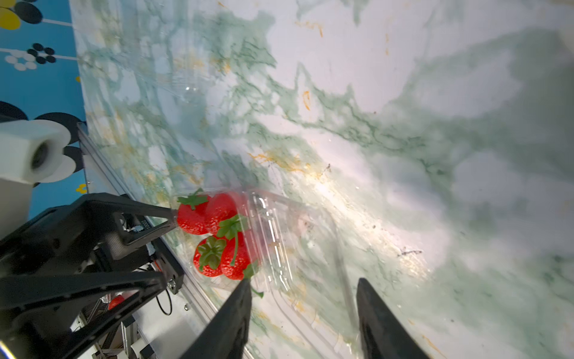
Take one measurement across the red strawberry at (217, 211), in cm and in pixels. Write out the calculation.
True size ≈ 2.3 cm
Edge pixels: (208, 202), (225, 219)
Apparent size = √((225 - 208)² + (219 - 202)²) = 24 px
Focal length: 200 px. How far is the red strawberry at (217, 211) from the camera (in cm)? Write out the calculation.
Depth = focal length · true size / apparent size = 200 · 2.3 / 24 = 19.2 cm
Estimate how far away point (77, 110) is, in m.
0.433
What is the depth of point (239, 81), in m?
0.162
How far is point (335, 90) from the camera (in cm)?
12.5
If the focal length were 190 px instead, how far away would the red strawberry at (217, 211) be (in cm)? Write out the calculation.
Depth = focal length · true size / apparent size = 190 · 2.3 / 24 = 18.2 cm
